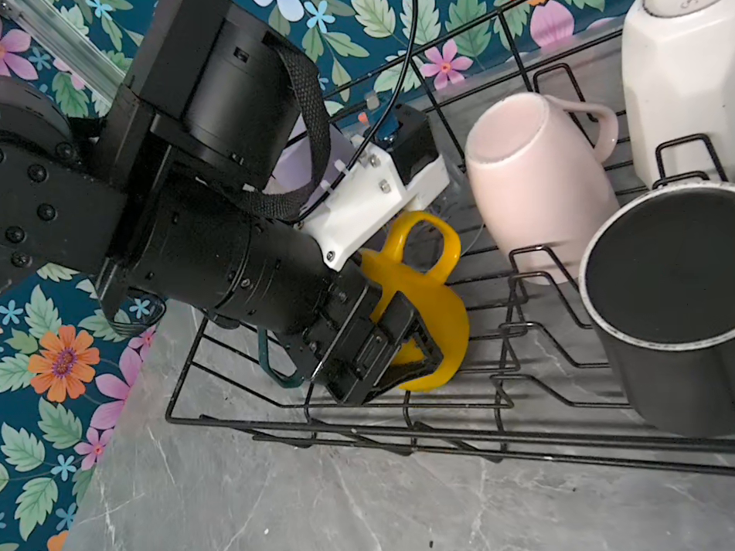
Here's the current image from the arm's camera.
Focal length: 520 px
Question: Please work out how wide the pale pink mug at pixel column 533, row 188 is.
A. 0.088 m
B. 0.023 m
C. 0.012 m
D. 0.045 m
Answer: A.

Question: For this image, determine the depth of the pale pink mug at pixel column 533, row 188.
A. 0.308 m
B. 0.656 m
Answer: A.

Question: The white mug at pixel column 703, row 53 or the black mug at pixel column 695, row 295, which one's closer?
A. the white mug
B. the black mug
Answer: B.

